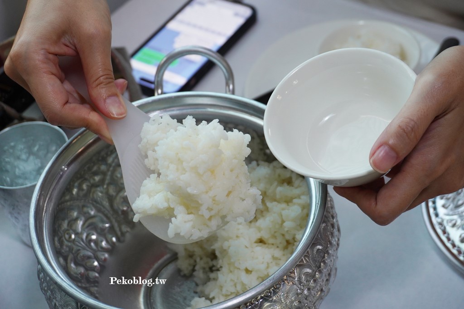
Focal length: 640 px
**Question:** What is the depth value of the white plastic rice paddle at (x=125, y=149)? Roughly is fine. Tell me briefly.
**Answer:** 46 cm.

